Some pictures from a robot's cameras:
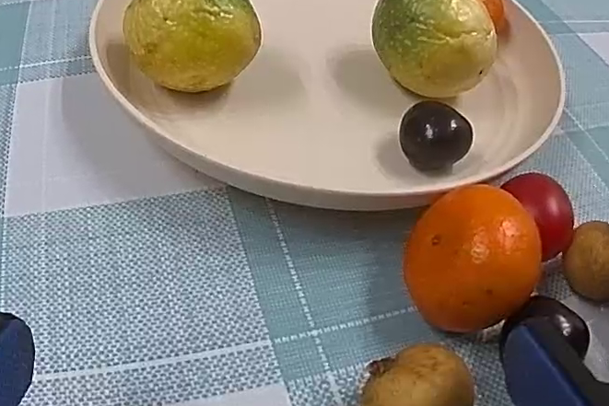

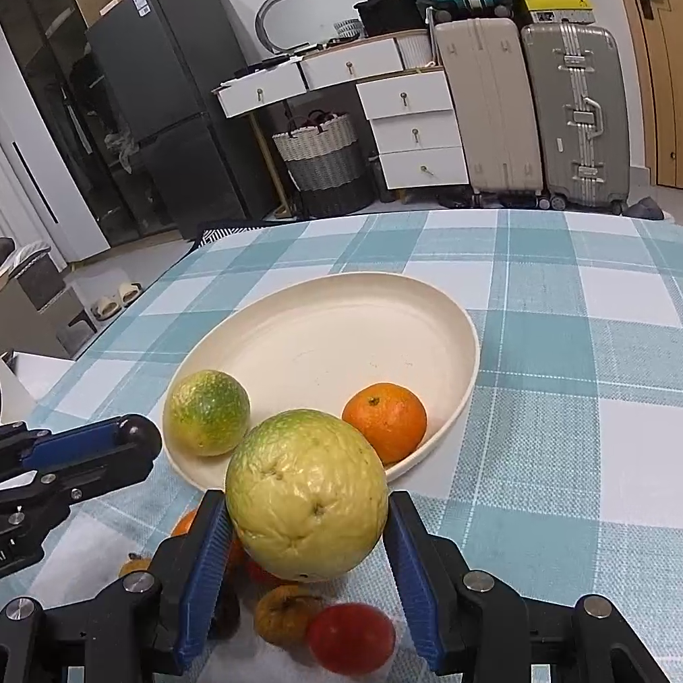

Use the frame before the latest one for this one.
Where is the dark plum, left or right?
right

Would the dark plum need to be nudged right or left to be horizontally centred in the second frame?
right

